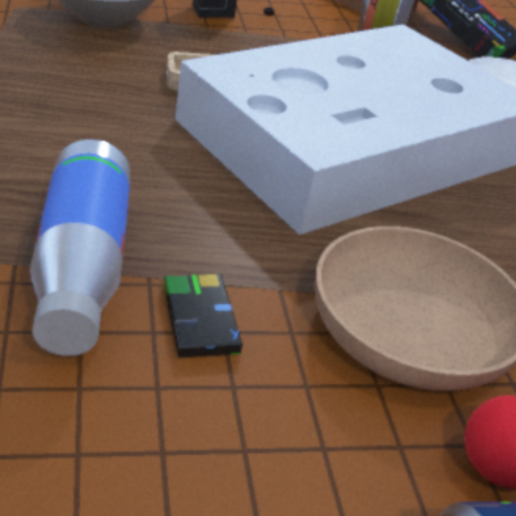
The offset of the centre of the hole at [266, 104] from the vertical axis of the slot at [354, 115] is 6 centimetres.
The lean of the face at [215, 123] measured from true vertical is 0 deg.
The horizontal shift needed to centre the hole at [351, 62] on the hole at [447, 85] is 7 centimetres.
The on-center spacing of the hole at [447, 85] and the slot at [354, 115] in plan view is 10 centimetres.
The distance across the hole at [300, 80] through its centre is 4 centimetres.
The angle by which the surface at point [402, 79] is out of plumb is 90 deg.
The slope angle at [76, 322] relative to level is 90 deg.
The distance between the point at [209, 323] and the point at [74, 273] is 7 centimetres.
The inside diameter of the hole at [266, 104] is 3 centimetres.
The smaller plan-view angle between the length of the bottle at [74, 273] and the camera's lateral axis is 85 deg.
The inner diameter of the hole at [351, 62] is 2 centimetres.
